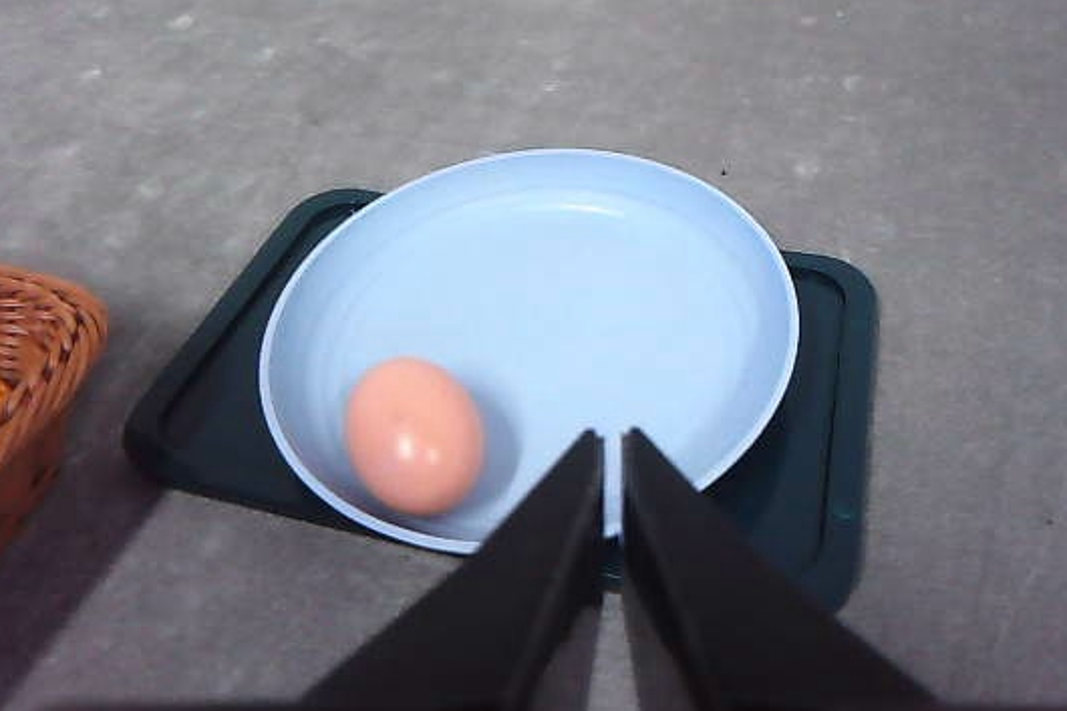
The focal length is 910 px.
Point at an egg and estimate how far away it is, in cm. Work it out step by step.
Location: (415, 432)
Edges: (379, 364), (450, 506)
Size in pixels = sqrt((450 - 379)^2 + (506 - 364)^2) = 159 px
Physical size: about 5.3 cm
Distance from the camera = focal length * physical size / size in pixels = 910 * 5.3 / 159 = 30.3 cm
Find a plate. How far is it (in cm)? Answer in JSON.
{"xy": [598, 291], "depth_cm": 37.9}
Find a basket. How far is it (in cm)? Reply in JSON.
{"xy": [31, 329], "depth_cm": 32.1}
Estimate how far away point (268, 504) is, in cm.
31.7
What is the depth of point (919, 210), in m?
0.425
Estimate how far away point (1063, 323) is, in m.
0.369
